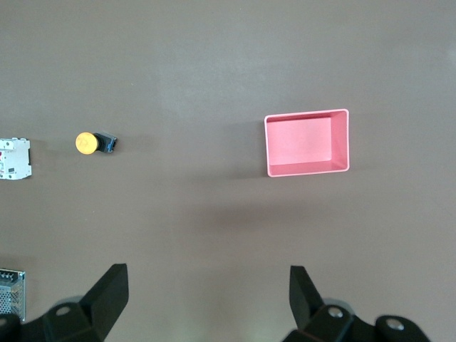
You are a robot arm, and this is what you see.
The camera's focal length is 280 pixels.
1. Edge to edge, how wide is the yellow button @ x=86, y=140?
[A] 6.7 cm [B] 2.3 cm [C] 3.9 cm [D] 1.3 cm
C
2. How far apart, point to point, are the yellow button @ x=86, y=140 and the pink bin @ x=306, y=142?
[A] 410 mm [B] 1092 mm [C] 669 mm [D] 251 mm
A
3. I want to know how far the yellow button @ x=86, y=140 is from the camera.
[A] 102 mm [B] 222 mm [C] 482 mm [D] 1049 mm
C
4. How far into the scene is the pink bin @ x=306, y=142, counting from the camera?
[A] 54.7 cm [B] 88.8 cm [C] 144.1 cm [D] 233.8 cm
A
